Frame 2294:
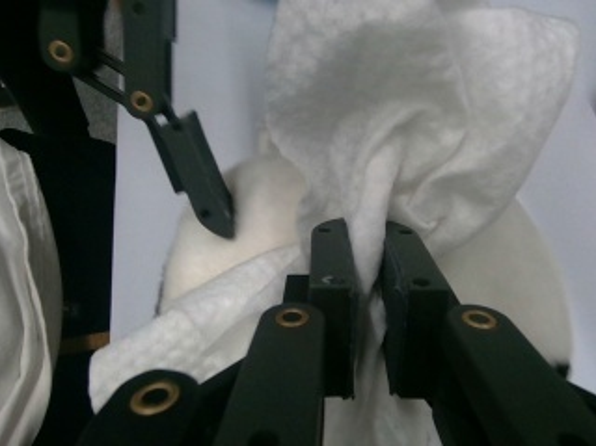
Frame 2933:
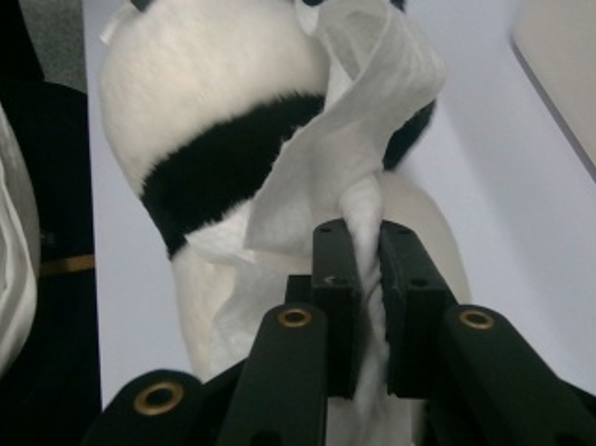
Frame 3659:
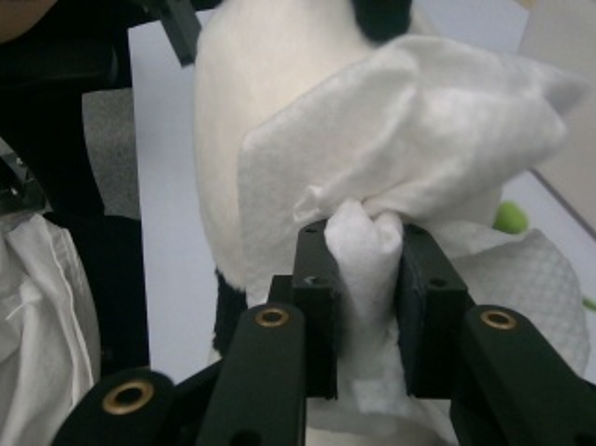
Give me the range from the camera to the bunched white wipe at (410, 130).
8.9 centimetres
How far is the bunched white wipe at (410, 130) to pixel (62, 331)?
35.6 centimetres
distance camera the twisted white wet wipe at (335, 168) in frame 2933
11.2 centimetres
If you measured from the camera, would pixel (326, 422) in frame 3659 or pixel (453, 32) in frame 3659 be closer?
Pixel (326, 422) in frame 3659
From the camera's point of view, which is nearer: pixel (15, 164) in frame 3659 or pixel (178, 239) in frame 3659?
Pixel (178, 239) in frame 3659
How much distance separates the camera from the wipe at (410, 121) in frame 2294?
9.5 centimetres
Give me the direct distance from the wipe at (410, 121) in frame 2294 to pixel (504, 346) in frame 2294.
5.6 centimetres
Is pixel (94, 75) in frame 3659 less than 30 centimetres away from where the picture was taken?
Nope
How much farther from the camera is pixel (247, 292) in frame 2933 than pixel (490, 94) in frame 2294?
2.4 centimetres
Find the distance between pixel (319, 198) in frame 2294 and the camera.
11.5 centimetres
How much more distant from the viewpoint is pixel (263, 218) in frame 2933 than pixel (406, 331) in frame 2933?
3.7 centimetres
